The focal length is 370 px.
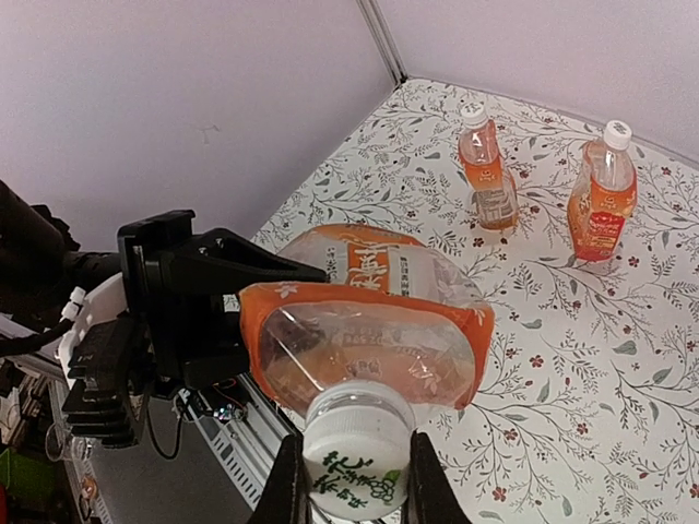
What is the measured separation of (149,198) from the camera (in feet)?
1.996

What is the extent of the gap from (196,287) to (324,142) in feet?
2.342

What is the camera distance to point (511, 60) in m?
0.595

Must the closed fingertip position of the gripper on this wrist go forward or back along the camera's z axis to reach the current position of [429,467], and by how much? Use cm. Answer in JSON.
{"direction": "back", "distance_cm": 2.1}

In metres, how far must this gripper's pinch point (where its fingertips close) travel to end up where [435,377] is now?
0.047

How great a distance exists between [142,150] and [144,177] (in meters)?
0.050

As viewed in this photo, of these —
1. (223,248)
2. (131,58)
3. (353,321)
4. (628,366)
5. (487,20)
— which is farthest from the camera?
(487,20)

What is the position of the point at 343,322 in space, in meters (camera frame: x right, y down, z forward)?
(-0.003, 0.023, 0.133)

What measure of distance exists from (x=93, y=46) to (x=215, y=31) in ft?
0.719

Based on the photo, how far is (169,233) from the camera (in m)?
0.177

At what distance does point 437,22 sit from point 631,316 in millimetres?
638

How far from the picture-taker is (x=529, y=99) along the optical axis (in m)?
0.635

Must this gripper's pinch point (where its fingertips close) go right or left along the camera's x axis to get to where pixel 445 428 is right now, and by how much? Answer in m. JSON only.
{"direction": "right", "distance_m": 0.114}

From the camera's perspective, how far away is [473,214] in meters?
0.559

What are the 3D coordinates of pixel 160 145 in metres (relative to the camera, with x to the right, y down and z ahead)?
(-0.340, -0.203, 0.582)

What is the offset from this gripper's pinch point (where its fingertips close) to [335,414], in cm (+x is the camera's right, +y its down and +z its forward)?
(-0.5, -1.6, -1.1)

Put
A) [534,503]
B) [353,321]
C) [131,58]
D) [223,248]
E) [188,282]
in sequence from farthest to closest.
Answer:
[131,58] > [534,503] > [223,248] > [188,282] > [353,321]

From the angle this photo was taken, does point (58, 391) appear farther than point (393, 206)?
Yes

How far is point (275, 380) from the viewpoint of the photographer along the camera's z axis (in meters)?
0.133

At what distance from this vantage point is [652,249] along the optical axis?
404 mm

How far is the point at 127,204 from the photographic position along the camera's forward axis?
585mm

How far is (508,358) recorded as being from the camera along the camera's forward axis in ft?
1.410

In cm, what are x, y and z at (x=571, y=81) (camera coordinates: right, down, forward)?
(39.3, -31.8, 53.1)

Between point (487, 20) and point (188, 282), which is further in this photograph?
point (487, 20)

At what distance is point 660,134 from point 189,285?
0.713 meters

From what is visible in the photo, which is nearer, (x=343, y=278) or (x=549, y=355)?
(x=343, y=278)

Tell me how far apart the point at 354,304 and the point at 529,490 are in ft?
1.242
